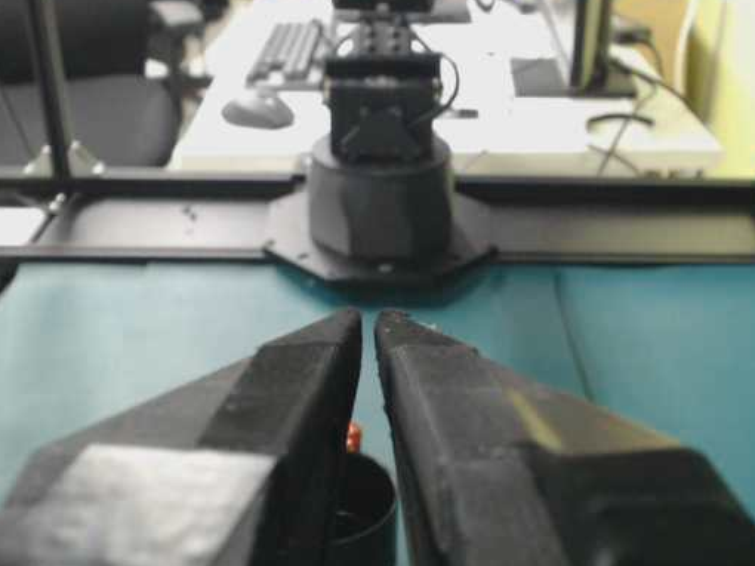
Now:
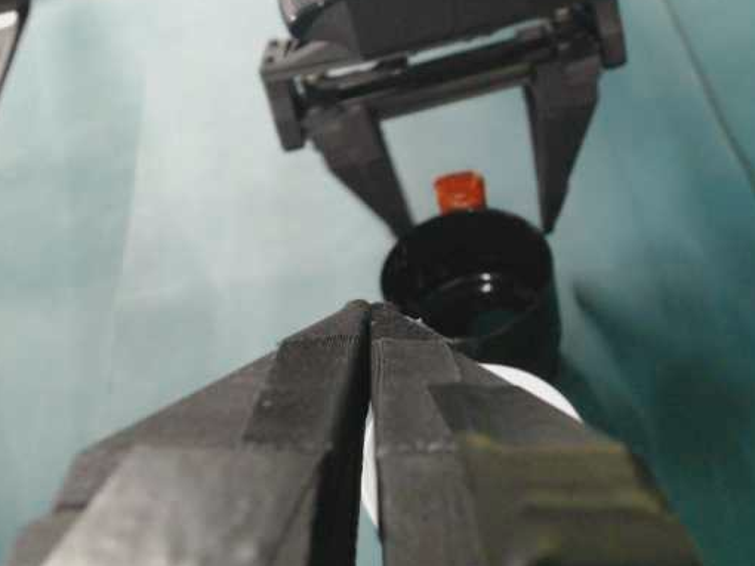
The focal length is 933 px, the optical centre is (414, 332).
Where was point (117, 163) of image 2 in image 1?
[60, 439]
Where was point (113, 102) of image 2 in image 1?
[71, 381]
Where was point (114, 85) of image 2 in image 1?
[76, 365]
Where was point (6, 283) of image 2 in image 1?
out of view
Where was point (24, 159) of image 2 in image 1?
out of view
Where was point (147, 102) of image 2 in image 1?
[104, 388]
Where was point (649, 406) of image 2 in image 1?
out of view
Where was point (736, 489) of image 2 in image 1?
out of view
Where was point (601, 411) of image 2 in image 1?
out of view
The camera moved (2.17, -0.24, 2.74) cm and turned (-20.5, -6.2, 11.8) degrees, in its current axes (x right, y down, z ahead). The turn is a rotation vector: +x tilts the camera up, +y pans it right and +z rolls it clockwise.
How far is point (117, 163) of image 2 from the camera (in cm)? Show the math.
In image 1: (60, 439)
Lens distortion: small
With the camera's turn undone = (60, 439) rotated by (20.5, 6.2, -11.8) degrees = (163, 164)
Shift in x = 163 - 117 = 46 px
Pixels from centre = 163 - 414 = -251 px
Depth = (focal length × move right - pixels from centre × move ahead) / shift = (933 × 2.17 - (-251) × 2.74) / 46 = (2024.61 - (-687.74)) / 46 = 2712.35 / 46 = 59.0 cm
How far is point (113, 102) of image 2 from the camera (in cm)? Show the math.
In image 1: (71, 381)
Lens distortion: small
With the camera's turn undone = (71, 381) rotated by (20.5, 6.2, -11.8) degrees = (155, 105)
Shift in x = 155 - 113 = 42 px
Pixels from centre = 155 - 414 = -259 px
Depth = (focal length × move right - pixels from centre × move ahead) / shift = (933 × 2.17 - (-259) × 2.74) / 42 = (2024.61 - (-709.66)) / 42 = 2734.27 / 42 = 65.1 cm
